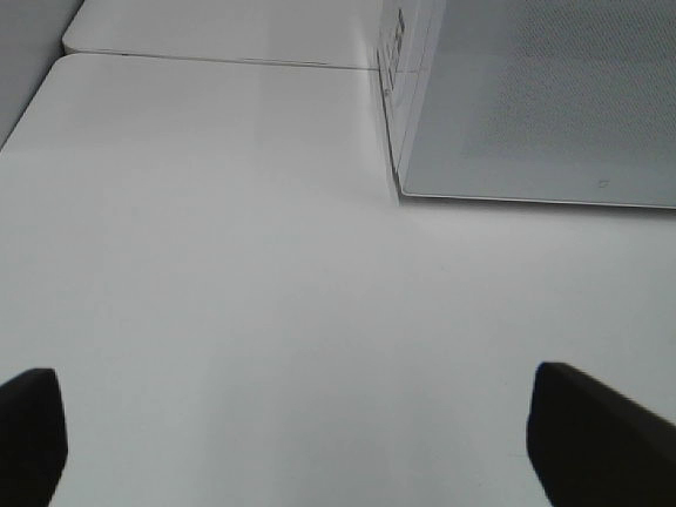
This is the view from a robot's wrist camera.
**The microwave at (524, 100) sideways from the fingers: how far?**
17.6 centimetres to the right

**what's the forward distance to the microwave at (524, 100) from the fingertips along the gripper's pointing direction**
35.2 centimetres

